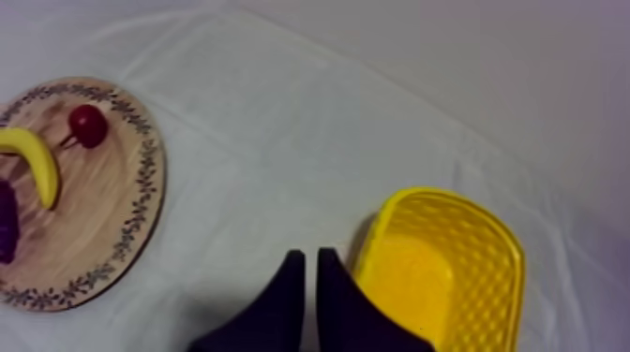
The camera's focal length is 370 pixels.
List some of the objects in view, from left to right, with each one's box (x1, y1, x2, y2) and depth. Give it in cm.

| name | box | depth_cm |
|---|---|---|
| round wooden plate | [0, 78, 165, 312] | 34.7 |
| yellow toy banana | [0, 128, 59, 209] | 31.3 |
| red toy cherry | [60, 105, 109, 149] | 34.3 |
| yellow plastic basket | [353, 188, 525, 352] | 41.5 |

